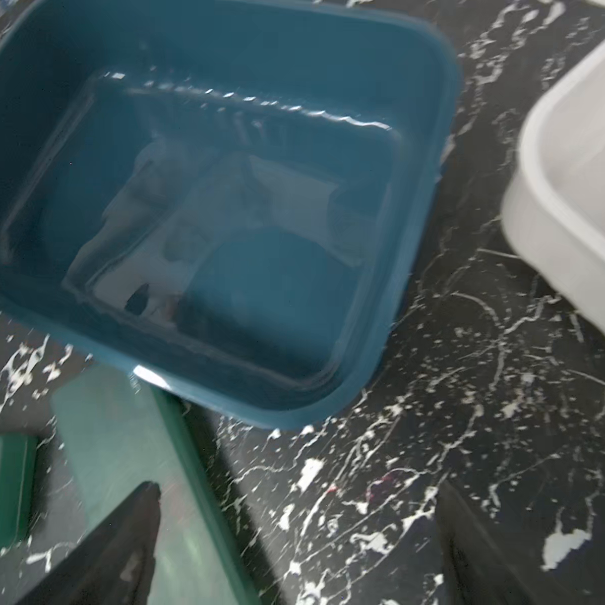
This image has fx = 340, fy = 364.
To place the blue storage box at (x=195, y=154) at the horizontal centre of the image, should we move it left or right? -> right
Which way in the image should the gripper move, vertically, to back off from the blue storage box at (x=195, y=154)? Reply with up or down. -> down
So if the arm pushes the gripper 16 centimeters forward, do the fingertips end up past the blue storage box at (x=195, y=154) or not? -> no
